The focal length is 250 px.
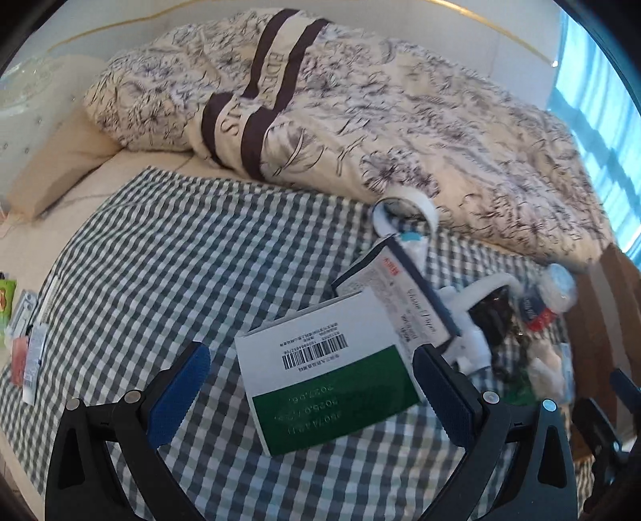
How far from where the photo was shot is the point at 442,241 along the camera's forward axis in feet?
0.99

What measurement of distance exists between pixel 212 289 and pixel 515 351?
0.36 m

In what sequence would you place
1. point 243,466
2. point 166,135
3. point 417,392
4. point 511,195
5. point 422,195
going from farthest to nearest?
point 166,135
point 511,195
point 422,195
point 243,466
point 417,392

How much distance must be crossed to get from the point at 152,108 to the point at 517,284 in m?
0.67

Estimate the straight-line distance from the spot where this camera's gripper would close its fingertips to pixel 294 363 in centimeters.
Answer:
1.6

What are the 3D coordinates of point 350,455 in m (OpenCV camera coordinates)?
(0.031, 0.142, 0.155)

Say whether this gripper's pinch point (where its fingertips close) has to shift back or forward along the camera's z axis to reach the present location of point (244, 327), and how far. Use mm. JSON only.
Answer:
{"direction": "forward", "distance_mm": 93}

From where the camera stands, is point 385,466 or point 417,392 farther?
point 385,466

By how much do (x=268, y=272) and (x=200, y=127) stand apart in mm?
279

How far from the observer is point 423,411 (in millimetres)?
176

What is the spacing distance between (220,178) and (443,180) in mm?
338

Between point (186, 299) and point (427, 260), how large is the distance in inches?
11.30

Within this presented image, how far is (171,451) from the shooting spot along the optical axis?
0.464 ft

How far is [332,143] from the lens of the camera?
312 millimetres

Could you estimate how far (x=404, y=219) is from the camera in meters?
0.33

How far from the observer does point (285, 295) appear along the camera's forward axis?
0.815ft

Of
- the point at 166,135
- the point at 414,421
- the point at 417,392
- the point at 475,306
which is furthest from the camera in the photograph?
the point at 166,135

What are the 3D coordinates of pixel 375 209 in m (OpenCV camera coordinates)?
(0.081, -0.081, 0.295)

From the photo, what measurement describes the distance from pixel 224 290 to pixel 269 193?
0.17 metres

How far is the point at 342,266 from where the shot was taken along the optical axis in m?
0.28

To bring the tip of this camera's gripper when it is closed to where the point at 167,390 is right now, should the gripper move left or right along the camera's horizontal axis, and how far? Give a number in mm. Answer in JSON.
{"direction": "left", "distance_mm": 50}

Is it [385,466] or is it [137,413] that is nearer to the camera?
[137,413]

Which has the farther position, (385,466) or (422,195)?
(422,195)

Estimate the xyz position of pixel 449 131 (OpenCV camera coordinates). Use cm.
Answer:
(26.0, -26.9, 35.1)

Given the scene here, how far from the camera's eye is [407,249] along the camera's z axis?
0.781 ft

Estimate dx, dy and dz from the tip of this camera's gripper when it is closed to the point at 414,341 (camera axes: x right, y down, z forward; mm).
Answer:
(81, 17, 46)

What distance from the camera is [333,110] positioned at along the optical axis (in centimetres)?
39.0
